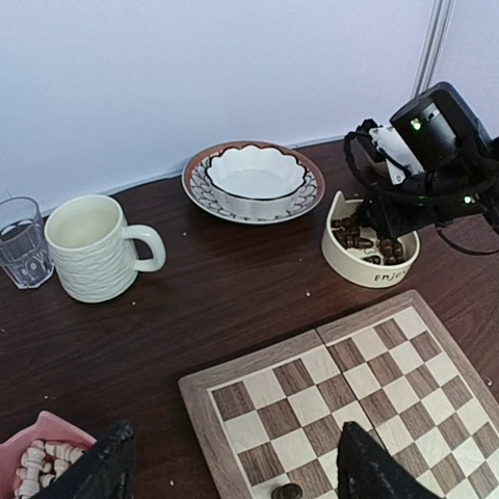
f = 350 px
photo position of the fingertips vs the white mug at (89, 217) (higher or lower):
lower
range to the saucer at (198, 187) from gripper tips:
17.0in
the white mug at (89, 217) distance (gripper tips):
13.9in
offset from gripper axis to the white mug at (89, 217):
left by 6.8in / down by 1.1in
